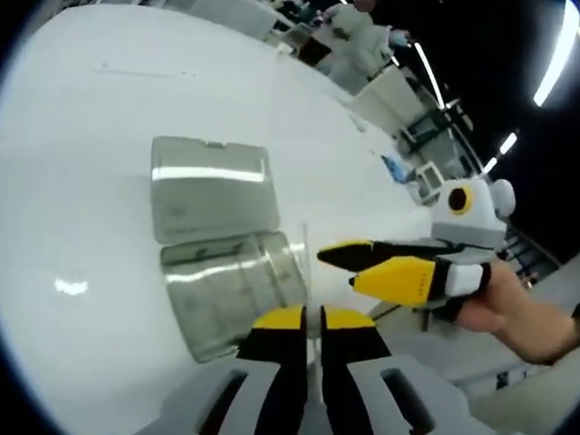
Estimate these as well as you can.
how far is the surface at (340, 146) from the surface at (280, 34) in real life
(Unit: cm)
Approx. 243.9 centimeters.
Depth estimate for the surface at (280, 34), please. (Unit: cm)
Approx. 195.9 centimeters.
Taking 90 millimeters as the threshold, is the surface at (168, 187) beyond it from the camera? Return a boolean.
True
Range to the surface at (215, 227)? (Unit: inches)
Approx. 9.4 inches.
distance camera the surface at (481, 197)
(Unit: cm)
Approx. 13.0 centimeters.
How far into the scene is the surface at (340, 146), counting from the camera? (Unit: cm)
Approx. 68.7 centimeters.
